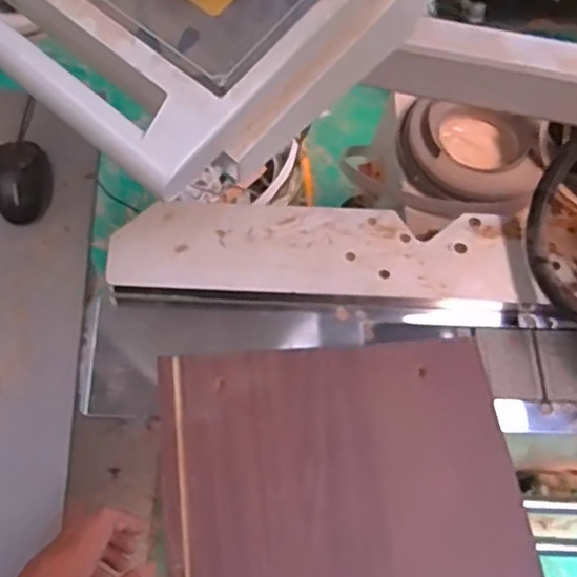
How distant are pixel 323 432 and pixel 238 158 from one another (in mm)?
300

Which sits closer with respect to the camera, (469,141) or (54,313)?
(54,313)

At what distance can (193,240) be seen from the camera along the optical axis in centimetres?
73.2

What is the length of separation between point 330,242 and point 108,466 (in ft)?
3.094

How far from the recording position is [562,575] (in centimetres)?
150.3

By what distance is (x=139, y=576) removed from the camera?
50.5cm

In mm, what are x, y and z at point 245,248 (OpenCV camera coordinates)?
(-50, -41, 734)

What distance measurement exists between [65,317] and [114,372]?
0.267 feet

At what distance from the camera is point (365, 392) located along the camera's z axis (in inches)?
26.68

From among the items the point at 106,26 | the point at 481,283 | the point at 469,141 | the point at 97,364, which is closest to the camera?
the point at 106,26

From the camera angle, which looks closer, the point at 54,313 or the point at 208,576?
the point at 208,576

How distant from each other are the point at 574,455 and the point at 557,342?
0.240 metres

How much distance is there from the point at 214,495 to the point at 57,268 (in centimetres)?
30.3

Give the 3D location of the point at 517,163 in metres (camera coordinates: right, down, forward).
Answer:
(0.369, -0.204, 1.214)

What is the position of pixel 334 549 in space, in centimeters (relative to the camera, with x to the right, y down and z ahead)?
(3.7, 22.7, 59.4)

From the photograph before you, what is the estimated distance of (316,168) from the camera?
1.937m

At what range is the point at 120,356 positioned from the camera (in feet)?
2.256

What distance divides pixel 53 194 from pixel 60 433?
0.928 ft

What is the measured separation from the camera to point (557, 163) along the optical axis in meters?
0.748

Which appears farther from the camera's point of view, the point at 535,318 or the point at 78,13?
the point at 535,318

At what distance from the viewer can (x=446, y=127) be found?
4.209ft

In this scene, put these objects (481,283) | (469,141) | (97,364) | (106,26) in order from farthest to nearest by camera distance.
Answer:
(469,141) > (481,283) > (97,364) > (106,26)

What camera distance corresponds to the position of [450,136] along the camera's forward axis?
1.279m
